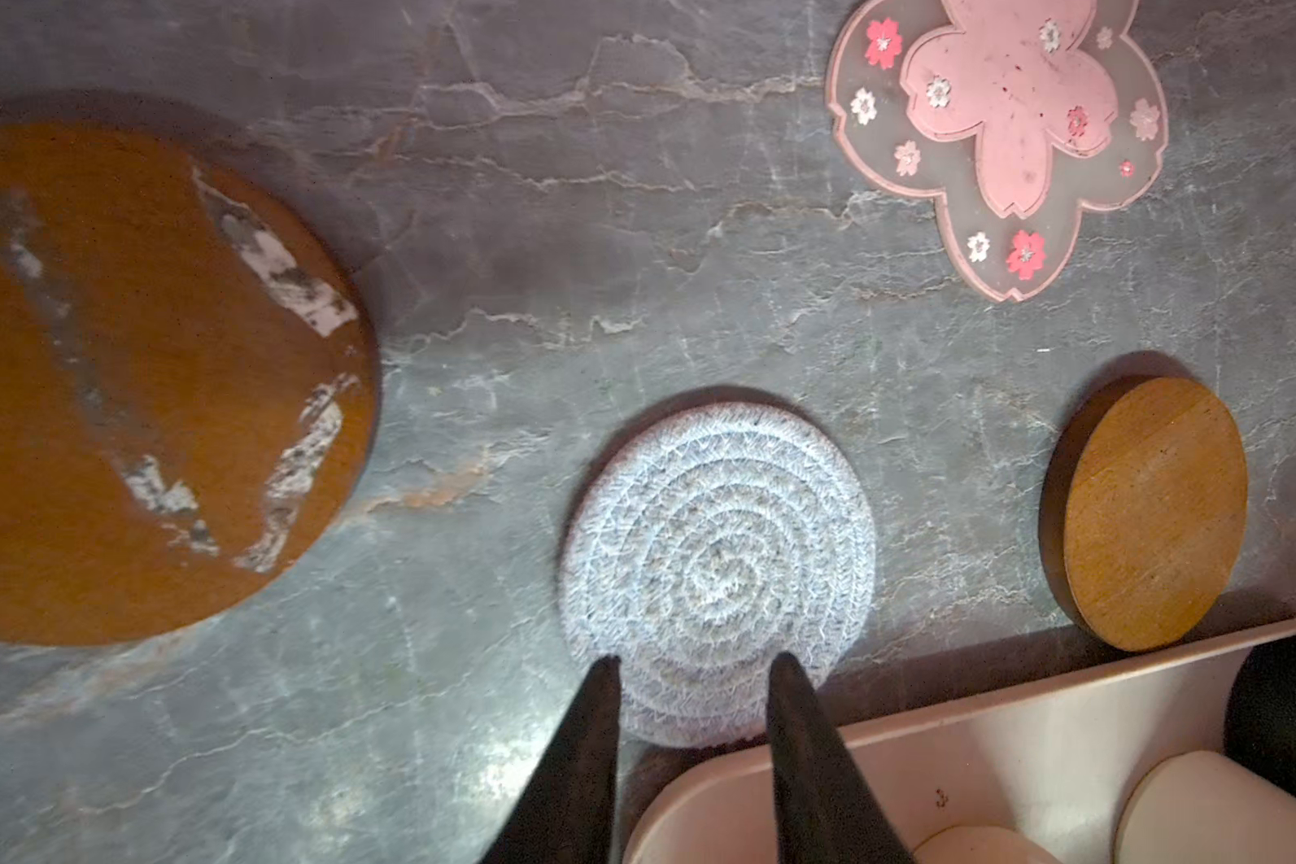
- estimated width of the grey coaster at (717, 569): 4.2 inches
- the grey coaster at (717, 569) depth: 7.1 inches
